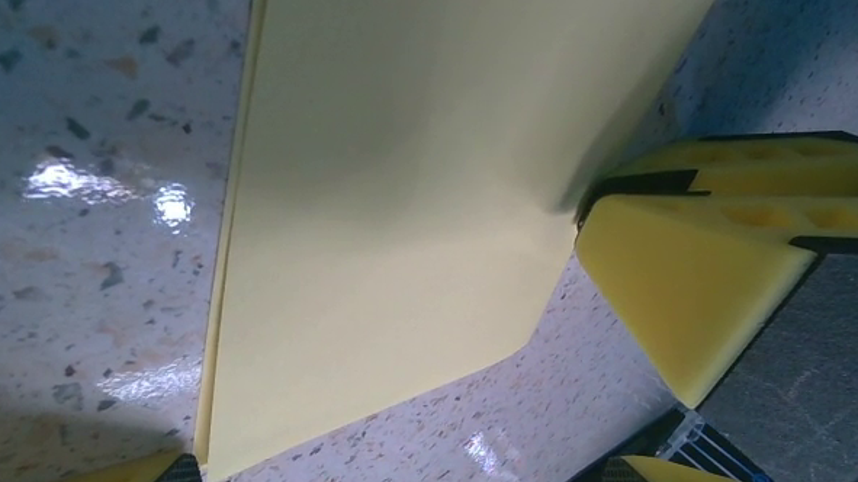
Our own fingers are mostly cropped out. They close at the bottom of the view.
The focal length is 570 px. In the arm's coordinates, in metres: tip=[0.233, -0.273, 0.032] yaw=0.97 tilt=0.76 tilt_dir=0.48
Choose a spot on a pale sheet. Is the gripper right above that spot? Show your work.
Pale sheet: pixel (453, 73)
Where the gripper would land: (321, 386)
Offset right in the picture ≈ 0.028 m
Offset up in the picture ≈ 0.053 m
Picture right, in the arm's axes = (cos(yaw), sin(yaw)) = (cos(0.97), sin(0.97)) = (0.565, 0.825)
Picture up, in the arm's axes = (-sin(yaw), cos(yaw)) = (-0.825, 0.565)
Move = offset right × picture right + offset up × picture up = 0.028 × (0.565, 0.825) + 0.053 × (-0.825, 0.565) = (-0.028, 0.053) m
Goal = tip + move = (0.233, -0.273) + (-0.028, 0.053) = (0.205, -0.220) m
Length of the move = √((-0.028)² + 0.053²) = 0.060 m
Lined up (within 0.02 m)? 0.060 ≥ 0.02, so no
